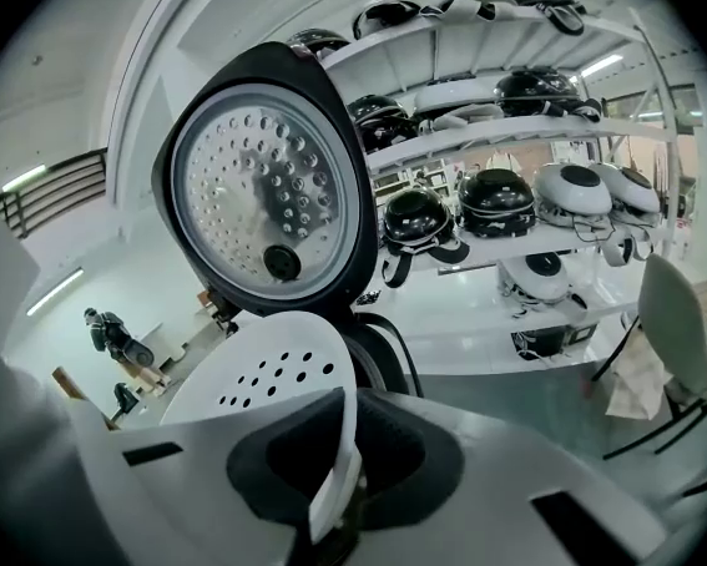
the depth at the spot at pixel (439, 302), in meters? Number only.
1.120
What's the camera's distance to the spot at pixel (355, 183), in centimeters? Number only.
14.5
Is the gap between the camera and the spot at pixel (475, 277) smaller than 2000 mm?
yes
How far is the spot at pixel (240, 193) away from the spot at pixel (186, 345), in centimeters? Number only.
468.7
